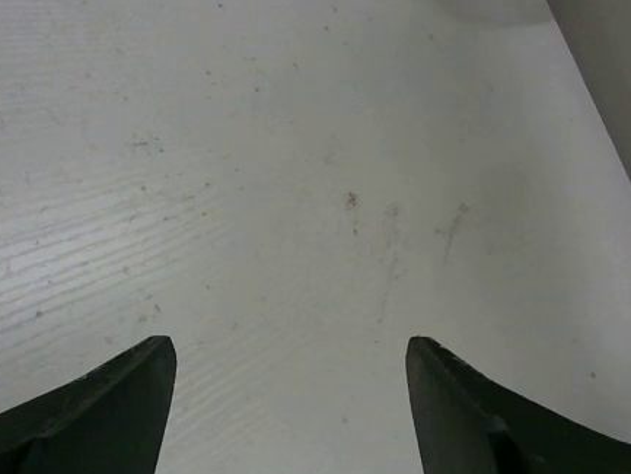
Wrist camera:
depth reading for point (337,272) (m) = 0.288
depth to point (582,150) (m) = 0.524
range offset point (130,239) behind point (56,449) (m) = 0.146
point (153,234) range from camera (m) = 0.232
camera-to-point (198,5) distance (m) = 0.289
